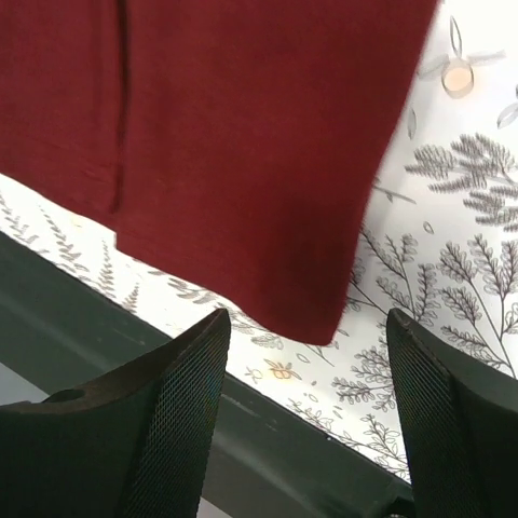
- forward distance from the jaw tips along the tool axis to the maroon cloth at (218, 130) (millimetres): 59
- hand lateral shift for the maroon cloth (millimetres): 34 left
